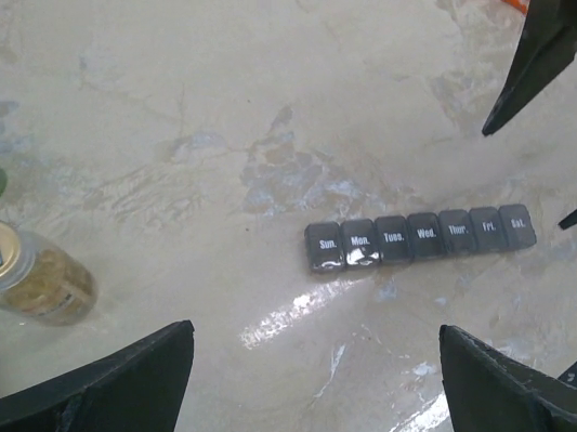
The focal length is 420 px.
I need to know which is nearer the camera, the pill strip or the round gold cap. The round gold cap
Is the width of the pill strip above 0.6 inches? Yes
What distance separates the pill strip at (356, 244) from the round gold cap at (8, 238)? 8.9 inches
